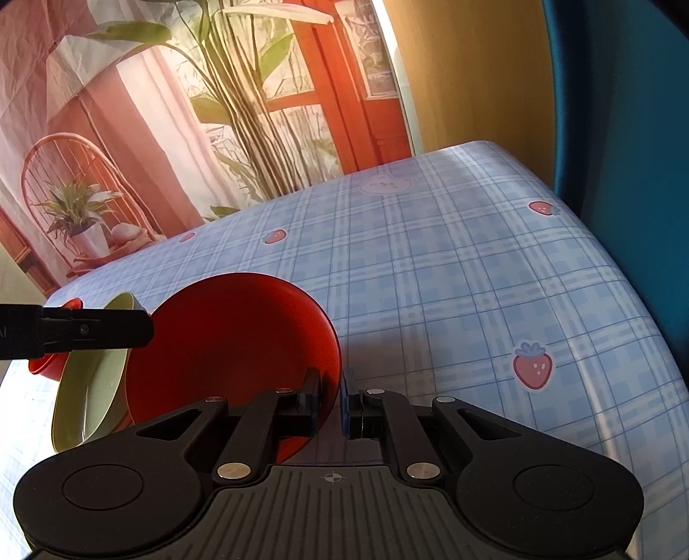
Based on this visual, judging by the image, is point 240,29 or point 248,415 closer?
point 248,415

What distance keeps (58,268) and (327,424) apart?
3.310 feet

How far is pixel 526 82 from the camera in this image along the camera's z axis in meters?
0.35

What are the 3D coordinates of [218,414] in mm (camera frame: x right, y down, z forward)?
(-29, 30, 79)

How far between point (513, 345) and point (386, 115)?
1.165ft

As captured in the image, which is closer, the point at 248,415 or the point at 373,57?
the point at 248,415

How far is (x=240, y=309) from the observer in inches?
7.19

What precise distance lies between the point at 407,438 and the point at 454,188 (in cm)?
29.7

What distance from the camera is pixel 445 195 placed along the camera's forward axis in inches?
11.71

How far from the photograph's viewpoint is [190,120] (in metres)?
0.42

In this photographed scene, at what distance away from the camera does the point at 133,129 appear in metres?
0.43

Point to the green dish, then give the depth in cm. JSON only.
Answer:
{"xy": [91, 401], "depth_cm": 25.5}

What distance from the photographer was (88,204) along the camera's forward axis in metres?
0.54

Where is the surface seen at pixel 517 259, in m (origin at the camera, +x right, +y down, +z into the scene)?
(0.140, -0.030, 0.210)

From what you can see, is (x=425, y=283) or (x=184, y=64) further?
(x=184, y=64)

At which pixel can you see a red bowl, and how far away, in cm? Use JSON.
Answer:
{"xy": [228, 340], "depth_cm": 18.7}

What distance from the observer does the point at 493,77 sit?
0.36 m

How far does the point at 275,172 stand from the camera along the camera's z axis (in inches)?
19.35

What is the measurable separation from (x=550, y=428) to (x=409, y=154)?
39.9 centimetres
